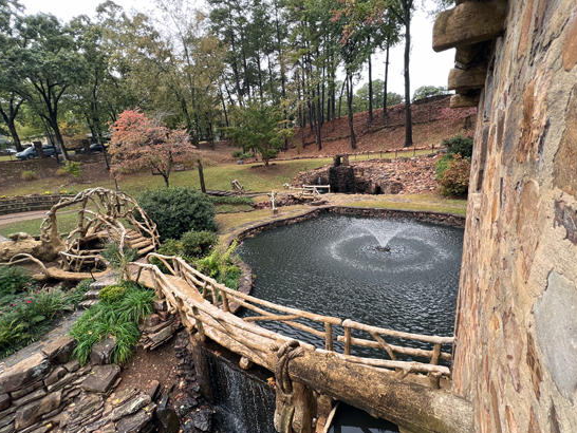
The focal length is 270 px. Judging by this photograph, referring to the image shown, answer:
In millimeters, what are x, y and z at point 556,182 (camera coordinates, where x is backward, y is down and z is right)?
(-665, -83, 652)

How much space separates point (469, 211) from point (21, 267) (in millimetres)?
9866

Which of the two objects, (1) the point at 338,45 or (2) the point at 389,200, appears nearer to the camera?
(2) the point at 389,200

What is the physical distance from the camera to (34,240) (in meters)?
8.36

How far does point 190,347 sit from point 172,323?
669mm

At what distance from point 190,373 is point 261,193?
42.2 feet

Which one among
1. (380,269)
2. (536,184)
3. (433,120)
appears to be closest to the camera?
(536,184)

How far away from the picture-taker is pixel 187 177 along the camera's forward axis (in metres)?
21.4

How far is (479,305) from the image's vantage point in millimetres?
1503

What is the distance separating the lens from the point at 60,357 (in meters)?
5.03

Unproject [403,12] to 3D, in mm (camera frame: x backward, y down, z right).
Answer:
(-17466, -12900, 7247)

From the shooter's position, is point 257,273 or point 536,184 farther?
point 257,273

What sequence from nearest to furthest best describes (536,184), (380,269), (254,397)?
1. (536,184)
2. (254,397)
3. (380,269)

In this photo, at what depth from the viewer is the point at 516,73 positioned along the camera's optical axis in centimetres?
115

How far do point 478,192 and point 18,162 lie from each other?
29.2 metres

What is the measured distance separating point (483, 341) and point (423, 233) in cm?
917

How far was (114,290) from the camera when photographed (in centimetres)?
596

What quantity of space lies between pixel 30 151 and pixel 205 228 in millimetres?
24831

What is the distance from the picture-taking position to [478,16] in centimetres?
148

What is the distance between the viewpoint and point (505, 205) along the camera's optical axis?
1.14 m

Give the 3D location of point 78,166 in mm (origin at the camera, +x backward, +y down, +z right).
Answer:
(-21069, -3821, -16050)

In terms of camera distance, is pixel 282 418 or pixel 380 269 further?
pixel 380 269

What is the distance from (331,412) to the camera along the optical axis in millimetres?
3482
